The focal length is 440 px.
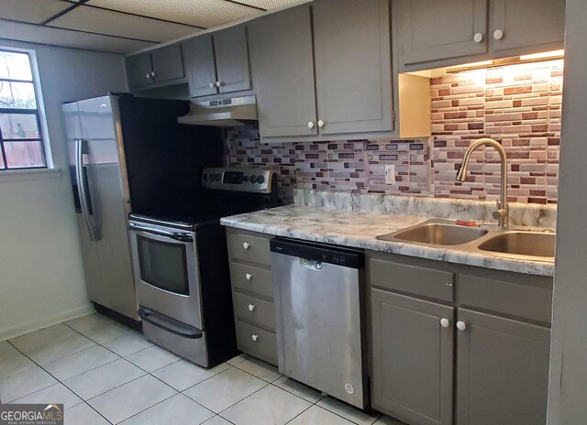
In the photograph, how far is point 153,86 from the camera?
11.2 ft

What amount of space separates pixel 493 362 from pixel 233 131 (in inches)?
96.1

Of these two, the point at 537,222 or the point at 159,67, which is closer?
the point at 537,222

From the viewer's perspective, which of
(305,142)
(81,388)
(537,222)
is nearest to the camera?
(537,222)

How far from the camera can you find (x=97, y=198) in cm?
318

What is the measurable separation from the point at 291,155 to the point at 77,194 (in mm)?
1636

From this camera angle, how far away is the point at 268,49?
2584mm

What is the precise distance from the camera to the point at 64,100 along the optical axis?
11.1 ft

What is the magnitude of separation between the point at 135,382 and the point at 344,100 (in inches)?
76.7

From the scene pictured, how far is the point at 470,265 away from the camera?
1613mm

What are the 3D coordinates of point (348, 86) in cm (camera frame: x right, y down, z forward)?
(28, -64, 226)

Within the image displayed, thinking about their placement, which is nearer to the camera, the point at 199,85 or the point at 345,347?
the point at 345,347

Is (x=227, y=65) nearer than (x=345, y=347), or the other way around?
(x=345, y=347)

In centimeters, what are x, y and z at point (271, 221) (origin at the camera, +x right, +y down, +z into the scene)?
(-12, 5, 245)

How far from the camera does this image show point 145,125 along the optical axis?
2.96m

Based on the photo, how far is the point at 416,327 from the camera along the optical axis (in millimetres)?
1825

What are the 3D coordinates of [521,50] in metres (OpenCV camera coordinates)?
(0.87, -0.62, 1.69)

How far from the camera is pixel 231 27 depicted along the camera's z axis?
2.76m

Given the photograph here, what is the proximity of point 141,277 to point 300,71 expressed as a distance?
5.59 ft

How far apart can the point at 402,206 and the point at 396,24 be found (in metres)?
0.96

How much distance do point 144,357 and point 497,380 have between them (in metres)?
2.10

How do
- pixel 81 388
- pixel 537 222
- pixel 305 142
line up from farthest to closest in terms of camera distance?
pixel 305 142
pixel 81 388
pixel 537 222

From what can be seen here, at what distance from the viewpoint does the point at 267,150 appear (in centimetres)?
319
